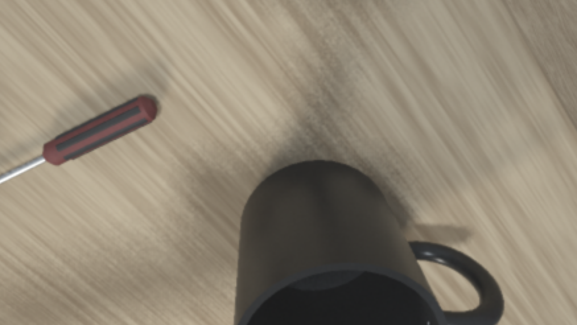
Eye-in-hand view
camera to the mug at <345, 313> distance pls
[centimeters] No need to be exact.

About 25 centimeters.

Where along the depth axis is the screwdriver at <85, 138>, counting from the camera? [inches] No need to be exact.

About 9 inches.

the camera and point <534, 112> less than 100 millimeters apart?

No.

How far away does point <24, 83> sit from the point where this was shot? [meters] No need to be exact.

About 0.23 meters.

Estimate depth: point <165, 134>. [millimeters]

About 240 millimeters.

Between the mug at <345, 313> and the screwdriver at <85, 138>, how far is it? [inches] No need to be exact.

About 6 inches.

